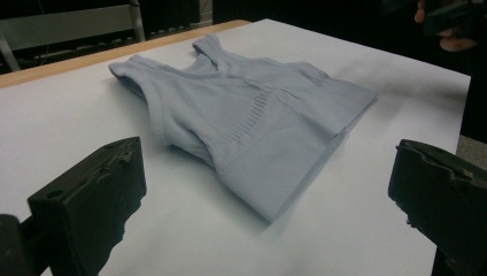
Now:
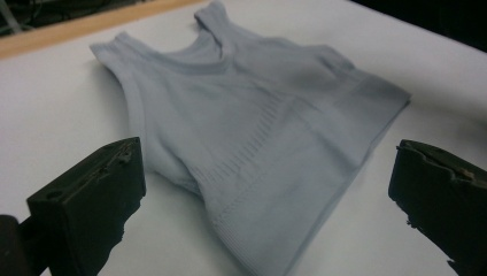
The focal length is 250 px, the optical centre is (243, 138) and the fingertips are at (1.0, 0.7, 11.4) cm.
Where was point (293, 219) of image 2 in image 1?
[285, 173]
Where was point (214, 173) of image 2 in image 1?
[219, 140]
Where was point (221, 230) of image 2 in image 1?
[228, 178]
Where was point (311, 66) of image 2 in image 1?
[292, 75]
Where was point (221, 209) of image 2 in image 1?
[226, 163]
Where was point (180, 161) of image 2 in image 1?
[191, 132]
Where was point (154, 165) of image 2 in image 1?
[171, 136]
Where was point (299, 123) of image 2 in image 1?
[285, 108]
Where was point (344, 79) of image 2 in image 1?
[321, 85]
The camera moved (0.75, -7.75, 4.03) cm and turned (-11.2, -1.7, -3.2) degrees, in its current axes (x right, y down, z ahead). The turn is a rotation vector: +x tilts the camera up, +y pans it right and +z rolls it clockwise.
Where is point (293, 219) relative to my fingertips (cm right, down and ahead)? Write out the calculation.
Same point in image 1: (285, 173)
Lens distortion: small
Without the rotation = (285, 173) rotated by (11.2, 1.7, 3.2) degrees = (292, 126)
Parallax in y = 126 − 219 = -93 px
Pixels from centre = 126 − 138 = -12 px
Depth = (focal length × move down − pixels from centre × move ahead) / parallax = (250 × (-7.75) − (-12) × 4.03) / (-93) = (-1937.5 − (-48.36)) / (-93) = -1889.14 / (-93) = 20.3 cm
Right of the camera = (x − centre x) × depth / focal length = (293 − 243) × 20.3 / 250 = 4.1 cm
Down from the camera = (y − centre y) × depth / focal length = (219 − 138) × 20.3 / 250 = 6.6 cm
Offset = (right, down, depth) − fingertips = (4.1, 6.6, 20.3) − (1.0, 0.7, 11.4) = (3.1, 5.9, 8.9) cm
Between the fingers? no
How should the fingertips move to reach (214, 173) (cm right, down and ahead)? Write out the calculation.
Same point in image 1: (219, 140)
Lens distortion: small
Without the rotation = (219, 140) rotated by (11.2, 1.7, 3.2) degrees = (227, 89)
Parallax in y = 89 − 173 = -84 px
Pixels from centre = 89 − 138 = -49 px
Depth = (focal length × move down − pixels from centre × move ahead) / parallax = (250 × (-7.75) − (-49) × 4.03) / (-84) = (-1937.5 − (-197.47)) / (-84) = -1740.03 / (-84) = 20.7 cm
Right of the camera = (x − centre x) × depth / focal length = (214 − 243) × 20.7 / 250 = -2.4 cm
Down from the camera = (y − centre y) × depth / focal length = (173 − 138) × 20.7 / 250 = 2.9 cm
Offset = (right, down, depth) − fingertips = (-2.4, 2.9, 20.7) − (1.0, 0.7, 11.4) = (-3.4, 2.2, 9.3) cm
Between the fingers? no
